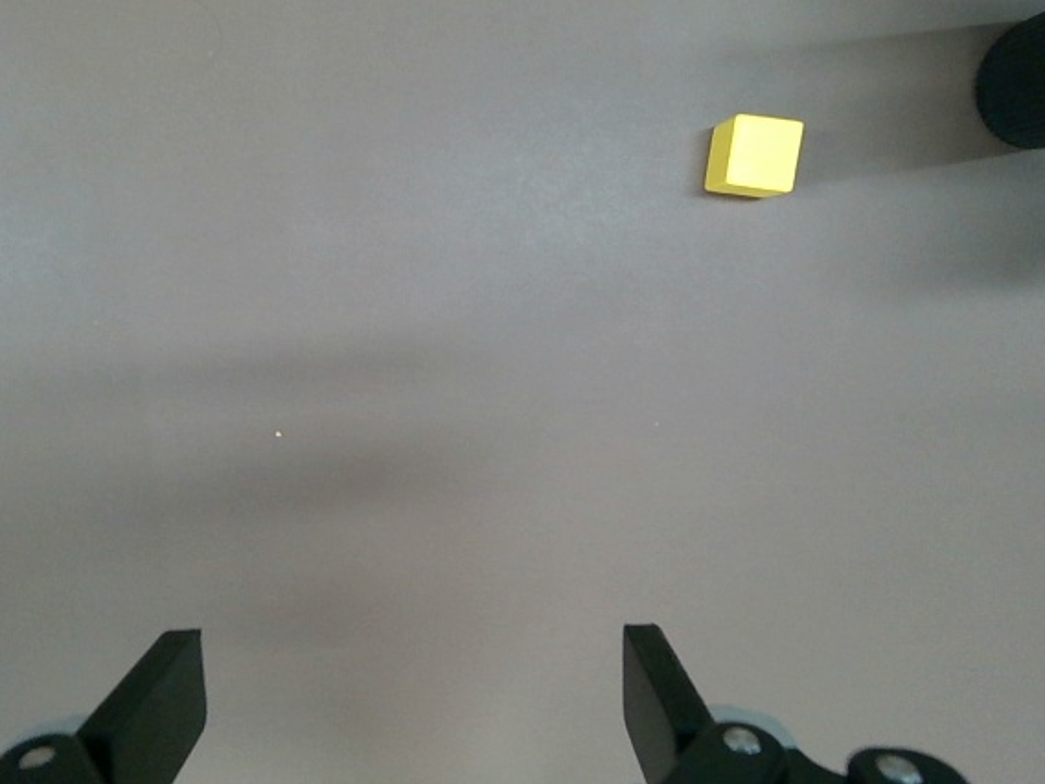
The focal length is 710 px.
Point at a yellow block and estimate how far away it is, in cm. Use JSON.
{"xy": [753, 148], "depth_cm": 50.2}
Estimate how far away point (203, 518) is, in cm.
59.9
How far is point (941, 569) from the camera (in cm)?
60.1
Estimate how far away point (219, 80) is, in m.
0.544
